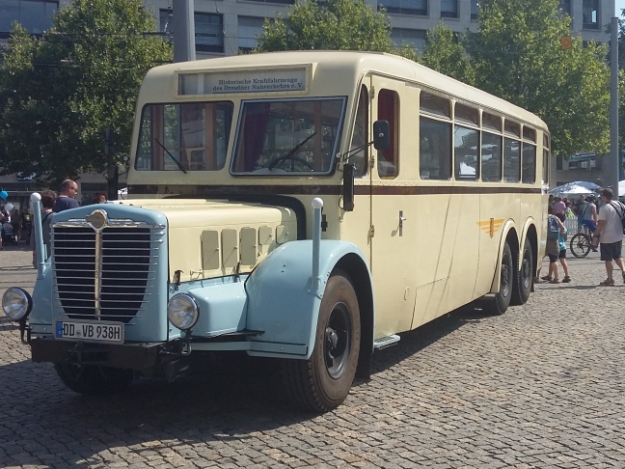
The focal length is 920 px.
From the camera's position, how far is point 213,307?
5958 millimetres

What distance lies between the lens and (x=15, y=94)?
34.4 metres

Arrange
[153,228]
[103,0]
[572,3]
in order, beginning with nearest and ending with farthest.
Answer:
[153,228] → [103,0] → [572,3]

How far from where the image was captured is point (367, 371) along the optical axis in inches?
289

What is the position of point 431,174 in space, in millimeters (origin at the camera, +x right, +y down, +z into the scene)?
(1141, -577, 8764)

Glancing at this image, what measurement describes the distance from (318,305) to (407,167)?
7.44 ft

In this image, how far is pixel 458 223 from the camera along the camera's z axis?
9.73m

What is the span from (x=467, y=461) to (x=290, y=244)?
80.7 inches

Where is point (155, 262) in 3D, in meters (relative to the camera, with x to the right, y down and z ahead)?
(-1.01, 0.18, 5.92)

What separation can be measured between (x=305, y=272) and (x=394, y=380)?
83.9 inches

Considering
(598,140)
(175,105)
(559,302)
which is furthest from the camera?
(598,140)

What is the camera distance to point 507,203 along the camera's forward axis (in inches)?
479

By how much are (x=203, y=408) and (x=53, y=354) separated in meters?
1.31

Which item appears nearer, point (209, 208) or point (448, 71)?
point (209, 208)

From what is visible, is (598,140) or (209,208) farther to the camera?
(598,140)

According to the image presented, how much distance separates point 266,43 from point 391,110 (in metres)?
30.5

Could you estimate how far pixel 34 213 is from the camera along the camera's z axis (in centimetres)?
693

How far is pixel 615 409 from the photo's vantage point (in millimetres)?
6946

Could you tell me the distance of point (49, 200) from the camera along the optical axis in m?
12.0

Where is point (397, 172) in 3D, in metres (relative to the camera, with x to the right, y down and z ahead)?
(0.74, -0.54, 7.93)

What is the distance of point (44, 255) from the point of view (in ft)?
22.1

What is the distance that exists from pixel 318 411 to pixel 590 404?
2176 mm
